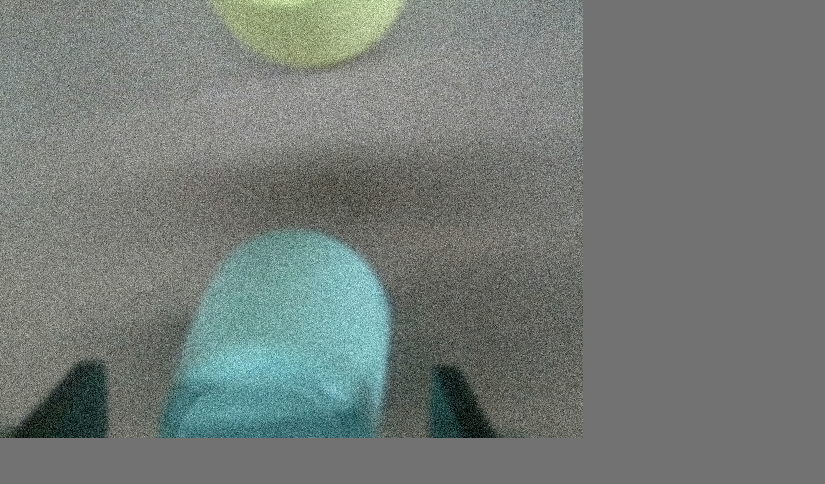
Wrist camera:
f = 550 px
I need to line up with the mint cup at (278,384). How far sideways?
Right by 0.3 centimetres.
